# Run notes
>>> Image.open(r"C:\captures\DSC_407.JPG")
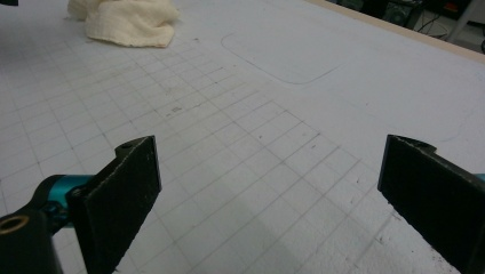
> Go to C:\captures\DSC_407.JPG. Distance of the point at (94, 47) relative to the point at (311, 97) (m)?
Approximately 0.271 meters
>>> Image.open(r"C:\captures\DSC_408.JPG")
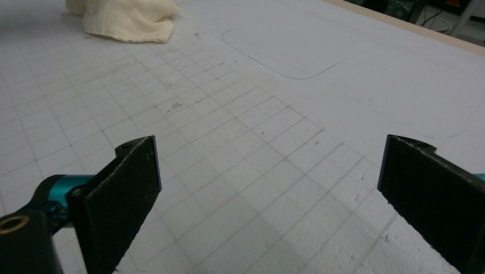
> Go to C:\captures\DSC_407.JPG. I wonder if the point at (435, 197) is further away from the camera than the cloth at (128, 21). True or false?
False
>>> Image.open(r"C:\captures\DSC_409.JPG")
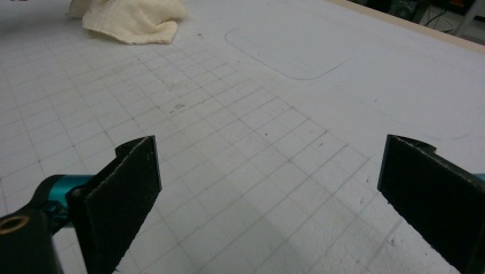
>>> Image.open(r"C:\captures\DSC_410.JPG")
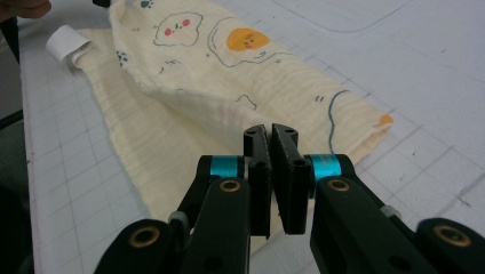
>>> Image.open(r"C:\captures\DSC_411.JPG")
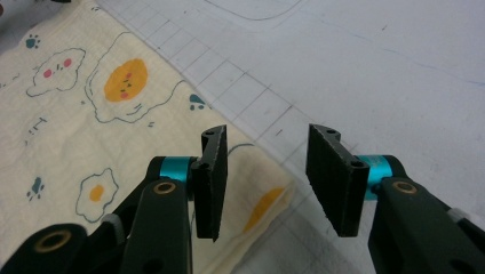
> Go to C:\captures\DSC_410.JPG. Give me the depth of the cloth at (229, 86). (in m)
Approximately 0.200 meters
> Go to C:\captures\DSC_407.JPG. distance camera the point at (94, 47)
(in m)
Approximately 0.308 meters
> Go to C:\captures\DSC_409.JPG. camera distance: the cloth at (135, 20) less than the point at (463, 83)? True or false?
False
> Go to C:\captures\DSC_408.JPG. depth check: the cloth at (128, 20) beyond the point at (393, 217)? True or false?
True
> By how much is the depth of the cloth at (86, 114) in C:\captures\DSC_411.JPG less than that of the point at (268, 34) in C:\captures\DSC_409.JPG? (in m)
0.149 meters
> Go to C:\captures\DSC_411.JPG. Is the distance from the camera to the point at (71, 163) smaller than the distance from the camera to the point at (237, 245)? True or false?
False
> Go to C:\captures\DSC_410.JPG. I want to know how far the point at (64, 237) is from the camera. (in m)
Approximately 0.154 meters
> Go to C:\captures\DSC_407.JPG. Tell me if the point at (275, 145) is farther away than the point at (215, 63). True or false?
False
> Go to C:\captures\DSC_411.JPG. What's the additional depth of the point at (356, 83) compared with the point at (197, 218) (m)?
Approximately 0.060 meters
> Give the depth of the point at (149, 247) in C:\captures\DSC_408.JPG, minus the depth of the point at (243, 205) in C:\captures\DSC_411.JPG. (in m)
0.028 meters
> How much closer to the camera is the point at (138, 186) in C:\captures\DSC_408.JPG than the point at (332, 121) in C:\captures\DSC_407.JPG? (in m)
0.144 meters
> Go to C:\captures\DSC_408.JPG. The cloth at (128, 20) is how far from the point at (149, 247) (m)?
Approximately 0.281 meters
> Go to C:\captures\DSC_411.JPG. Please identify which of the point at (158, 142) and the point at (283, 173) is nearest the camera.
The point at (283, 173)
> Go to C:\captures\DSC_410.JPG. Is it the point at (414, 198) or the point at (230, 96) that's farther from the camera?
The point at (230, 96)
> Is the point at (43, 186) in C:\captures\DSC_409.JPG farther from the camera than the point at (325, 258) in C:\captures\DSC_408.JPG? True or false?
False
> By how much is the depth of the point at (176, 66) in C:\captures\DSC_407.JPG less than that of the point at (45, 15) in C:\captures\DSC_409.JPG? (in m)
0.076 meters
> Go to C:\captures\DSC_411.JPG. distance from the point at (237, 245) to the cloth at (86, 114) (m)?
Approximately 0.146 meters
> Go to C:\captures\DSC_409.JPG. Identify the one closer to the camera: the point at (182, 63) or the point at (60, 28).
The point at (182, 63)
